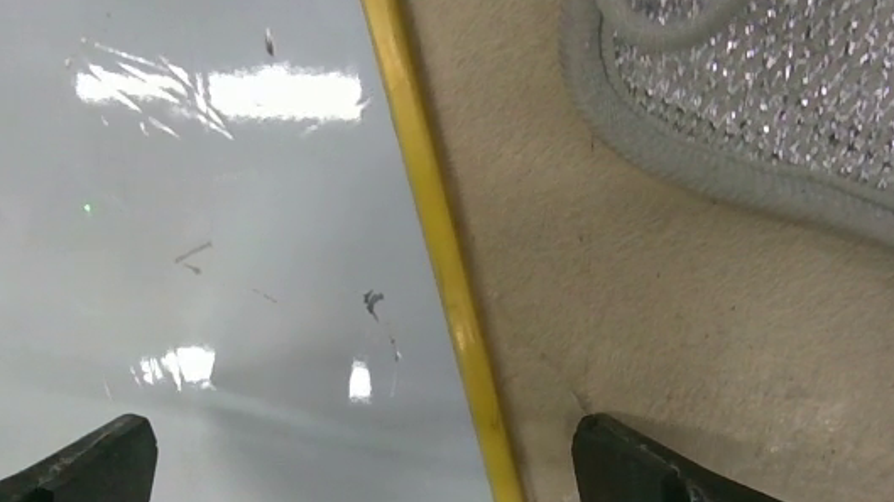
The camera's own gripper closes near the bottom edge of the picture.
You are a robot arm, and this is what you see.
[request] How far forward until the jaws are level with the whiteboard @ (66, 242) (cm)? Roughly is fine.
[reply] about 5 cm
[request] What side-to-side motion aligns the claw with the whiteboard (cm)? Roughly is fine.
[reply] 7 cm to the left
